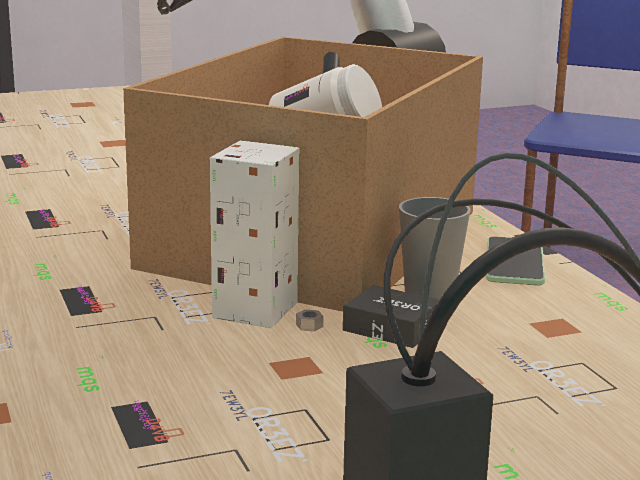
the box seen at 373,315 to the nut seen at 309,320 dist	70 mm
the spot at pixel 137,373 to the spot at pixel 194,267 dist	241 mm
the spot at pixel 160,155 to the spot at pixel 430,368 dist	614 mm
